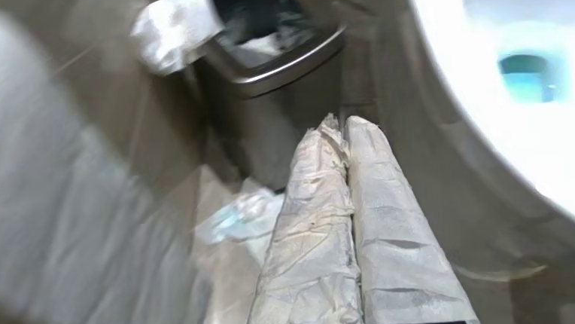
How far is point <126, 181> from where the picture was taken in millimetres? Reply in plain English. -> The distance between the lens and point <126, 181> is 305 millimeters.
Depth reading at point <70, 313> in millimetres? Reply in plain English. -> In this image, the depth of point <70, 313> is roughly 245 millimeters.
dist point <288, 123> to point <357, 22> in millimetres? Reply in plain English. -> The distance from point <288, 123> to point <357, 22> is 449 millimeters.
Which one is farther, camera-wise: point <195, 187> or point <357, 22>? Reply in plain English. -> Measured from the camera, the farther of point <195, 187> and point <357, 22> is point <357, 22>.
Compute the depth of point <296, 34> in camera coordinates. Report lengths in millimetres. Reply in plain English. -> Point <296, 34> has a depth from the camera of 716 millimeters.
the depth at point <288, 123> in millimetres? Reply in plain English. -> The distance from the camera to point <288, 123> is 698 millimeters.
